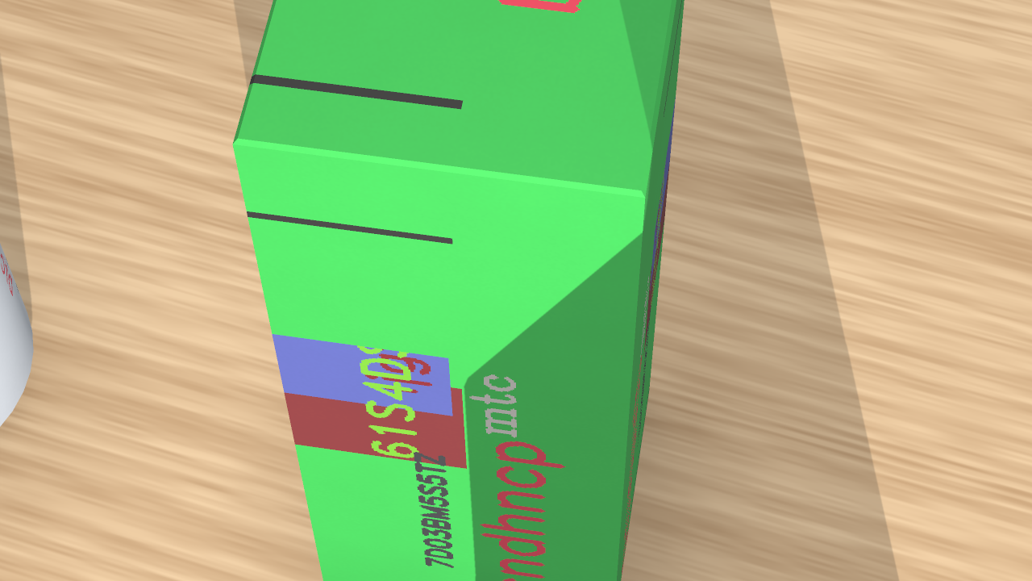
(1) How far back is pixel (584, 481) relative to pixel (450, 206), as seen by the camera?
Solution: 0.081 m
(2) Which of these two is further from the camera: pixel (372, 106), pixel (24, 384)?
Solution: pixel (24, 384)
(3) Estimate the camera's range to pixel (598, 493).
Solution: 0.460 m
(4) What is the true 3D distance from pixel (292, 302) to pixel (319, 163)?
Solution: 0.049 m
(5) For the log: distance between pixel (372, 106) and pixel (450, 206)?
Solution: 0.022 m
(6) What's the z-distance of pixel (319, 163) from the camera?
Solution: 0.370 m
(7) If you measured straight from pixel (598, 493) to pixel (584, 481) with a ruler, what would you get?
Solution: 0.006 m
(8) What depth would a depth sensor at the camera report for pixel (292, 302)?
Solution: 0.412 m
